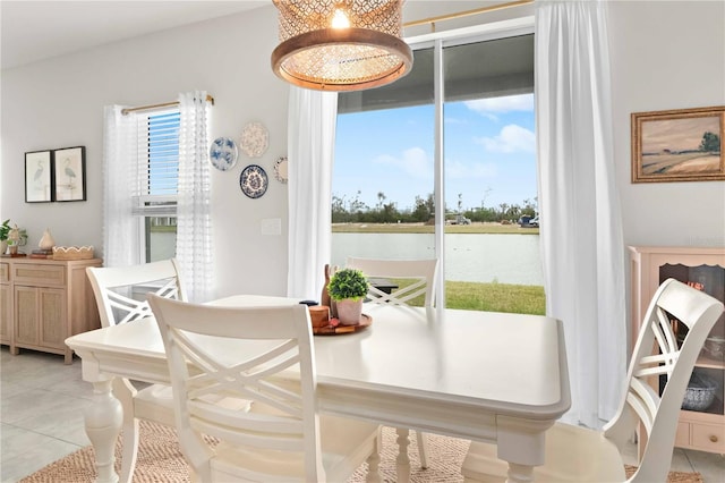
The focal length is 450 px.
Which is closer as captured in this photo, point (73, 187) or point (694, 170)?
point (694, 170)

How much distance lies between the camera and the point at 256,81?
3389mm

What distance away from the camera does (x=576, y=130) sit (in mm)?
2508

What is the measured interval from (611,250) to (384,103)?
1710mm

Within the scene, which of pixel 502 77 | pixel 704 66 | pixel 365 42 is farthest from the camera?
pixel 502 77

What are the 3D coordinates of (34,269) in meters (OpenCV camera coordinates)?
(-2.84, 0.24, 3.94)

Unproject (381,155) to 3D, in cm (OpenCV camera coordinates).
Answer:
(13, -60, 318)

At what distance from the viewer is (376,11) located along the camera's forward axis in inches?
54.6

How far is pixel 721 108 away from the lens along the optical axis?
2.33m

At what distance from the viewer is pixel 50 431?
253 cm

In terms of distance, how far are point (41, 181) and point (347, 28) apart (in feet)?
14.5

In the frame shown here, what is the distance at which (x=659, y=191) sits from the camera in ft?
8.09

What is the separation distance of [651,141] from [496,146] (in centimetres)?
85

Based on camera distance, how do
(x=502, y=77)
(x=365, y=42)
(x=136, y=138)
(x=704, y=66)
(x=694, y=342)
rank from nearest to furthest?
(x=694, y=342) → (x=365, y=42) → (x=704, y=66) → (x=502, y=77) → (x=136, y=138)

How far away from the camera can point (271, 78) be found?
333cm

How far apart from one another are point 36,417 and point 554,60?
12.0 ft

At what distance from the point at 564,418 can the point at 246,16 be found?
3.44 metres

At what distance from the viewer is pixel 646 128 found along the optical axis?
2480 mm

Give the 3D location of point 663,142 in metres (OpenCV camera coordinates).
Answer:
(1.62, -0.53, 2.45)

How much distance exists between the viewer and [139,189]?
12.7ft

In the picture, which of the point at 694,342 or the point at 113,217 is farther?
the point at 113,217

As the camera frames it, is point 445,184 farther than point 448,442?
Yes

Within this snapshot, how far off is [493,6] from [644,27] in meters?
0.82
